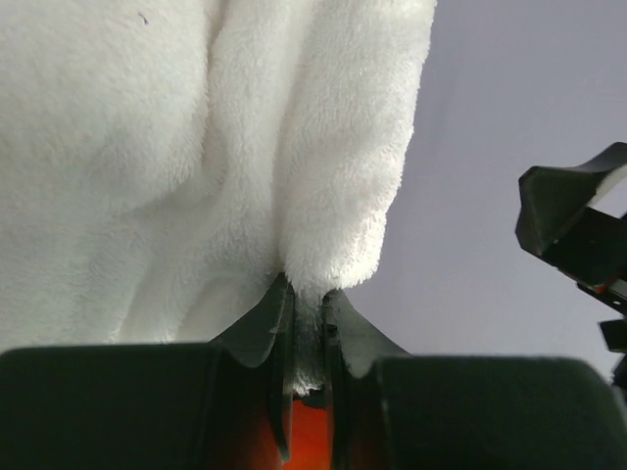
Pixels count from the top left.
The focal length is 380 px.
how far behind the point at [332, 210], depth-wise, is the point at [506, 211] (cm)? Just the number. 47.9
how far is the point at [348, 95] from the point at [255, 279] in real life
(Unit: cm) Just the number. 7.7
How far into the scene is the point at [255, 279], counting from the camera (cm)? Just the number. 15.0
